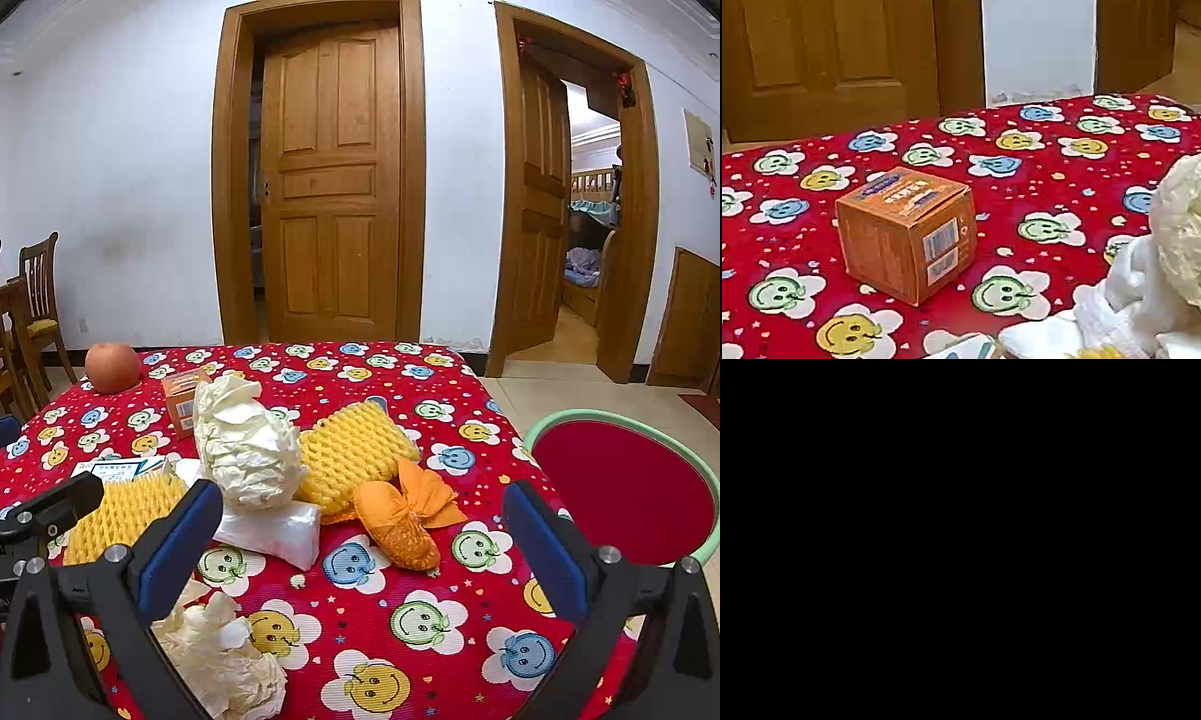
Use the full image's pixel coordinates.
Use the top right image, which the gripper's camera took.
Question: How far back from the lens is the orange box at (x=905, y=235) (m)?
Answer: 0.231

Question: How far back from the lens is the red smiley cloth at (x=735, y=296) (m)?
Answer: 0.261

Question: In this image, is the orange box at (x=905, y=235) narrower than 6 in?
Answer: yes

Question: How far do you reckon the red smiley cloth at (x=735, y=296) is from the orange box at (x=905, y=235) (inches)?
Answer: 3.9

